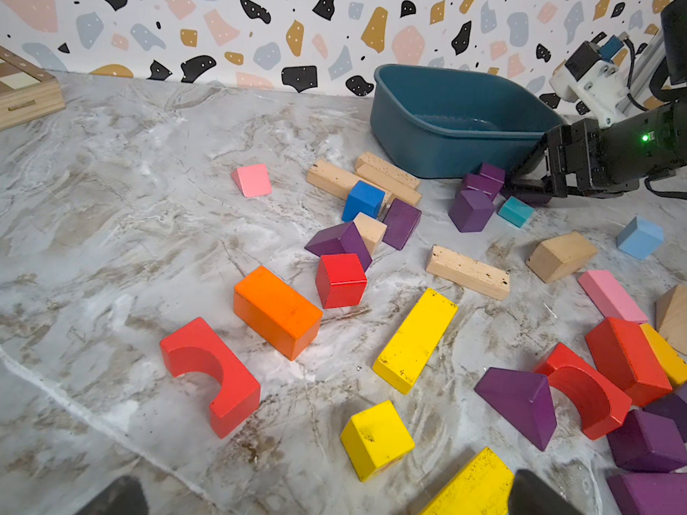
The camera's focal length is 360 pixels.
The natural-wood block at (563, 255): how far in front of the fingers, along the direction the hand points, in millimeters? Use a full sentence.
The along-axis distance from the fingertips to the natural-wood block at (563, 255) works out to 256 mm.
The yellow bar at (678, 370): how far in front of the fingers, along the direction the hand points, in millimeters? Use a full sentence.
The along-axis distance from the fingertips to the yellow bar at (678, 370) works out to 175 mm.
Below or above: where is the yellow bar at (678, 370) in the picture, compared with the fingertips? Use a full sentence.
The yellow bar at (678, 370) appears above the fingertips in the picture.
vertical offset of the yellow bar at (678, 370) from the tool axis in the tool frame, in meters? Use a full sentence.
The gripper's vertical error to the yellow bar at (678, 370), expressed in its own frame, is 0.107 m down.
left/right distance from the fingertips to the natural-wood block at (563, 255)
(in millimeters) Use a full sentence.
In the left-right direction, the natural-wood block at (563, 255) is displaced from the claw by 223 mm to the right.
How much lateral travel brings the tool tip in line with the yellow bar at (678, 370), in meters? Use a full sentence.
Compared with the fingertips, the yellow bar at (678, 370) sits off to the side by 0.289 m to the right.
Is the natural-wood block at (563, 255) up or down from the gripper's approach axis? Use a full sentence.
In the end effector's frame, the vertical direction toward the natural-wood block at (563, 255) is down.
